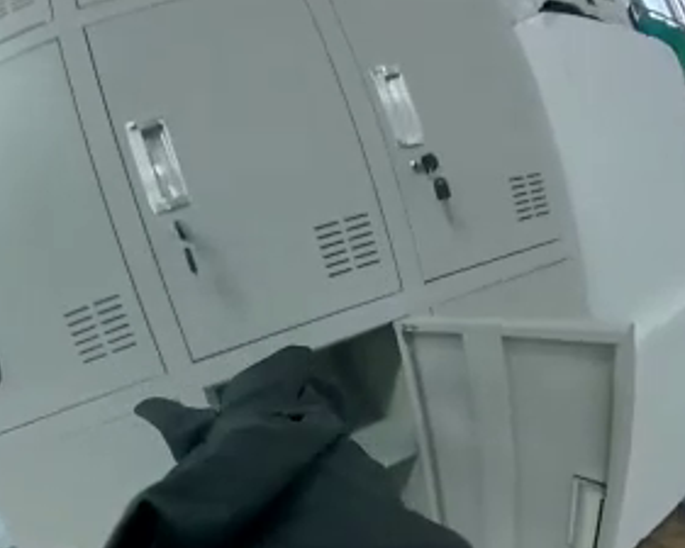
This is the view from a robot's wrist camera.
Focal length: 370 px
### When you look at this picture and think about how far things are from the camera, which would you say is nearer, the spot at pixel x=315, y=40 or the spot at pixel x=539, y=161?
the spot at pixel x=315, y=40

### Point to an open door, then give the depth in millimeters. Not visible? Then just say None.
x=539, y=449, 321 millimetres

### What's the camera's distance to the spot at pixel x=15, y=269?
299 millimetres

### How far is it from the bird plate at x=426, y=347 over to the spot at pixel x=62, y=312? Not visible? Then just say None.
None

